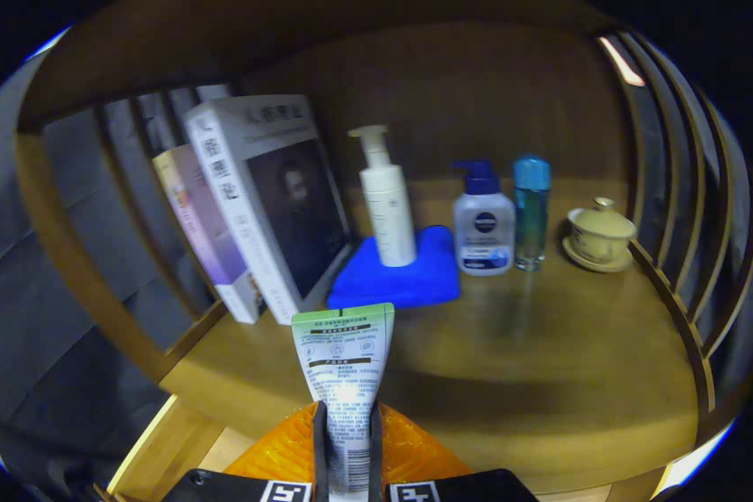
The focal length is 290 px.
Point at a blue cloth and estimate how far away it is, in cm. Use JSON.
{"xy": [419, 284], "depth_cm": 27.5}
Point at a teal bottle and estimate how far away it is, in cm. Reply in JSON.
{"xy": [530, 168], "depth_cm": 20.6}
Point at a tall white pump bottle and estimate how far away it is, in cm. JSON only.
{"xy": [384, 182], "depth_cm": 26.3}
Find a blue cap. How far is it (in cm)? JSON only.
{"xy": [482, 183], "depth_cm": 22.7}
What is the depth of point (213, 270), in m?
0.276
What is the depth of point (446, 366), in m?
0.213
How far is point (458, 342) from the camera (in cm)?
23.0
